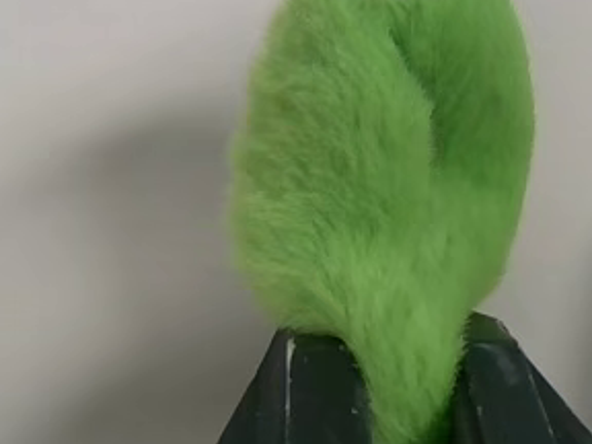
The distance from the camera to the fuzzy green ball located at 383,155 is 8 centimetres.
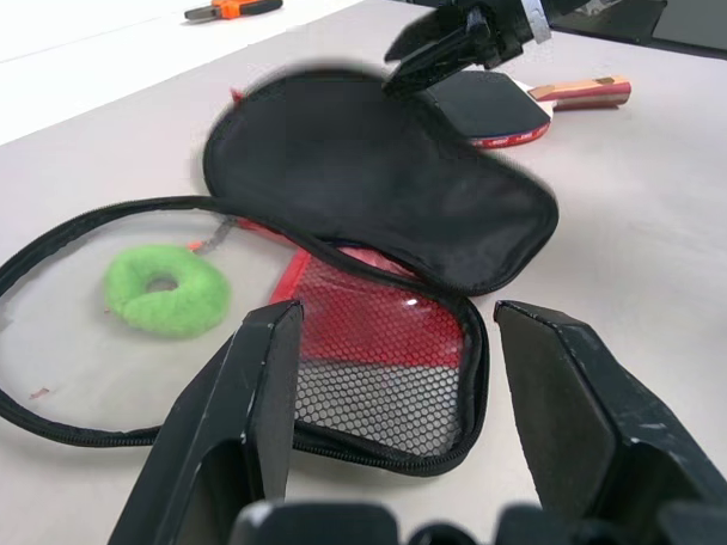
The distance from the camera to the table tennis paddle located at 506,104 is 46 centimetres.
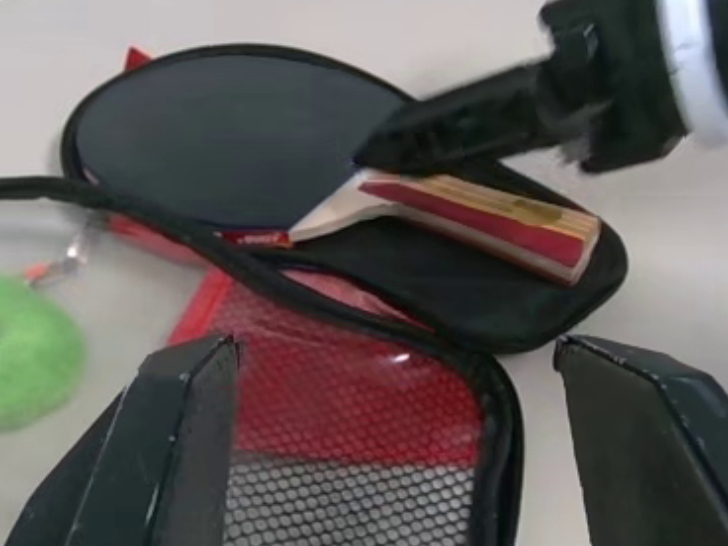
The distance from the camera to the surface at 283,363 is 26 centimetres.
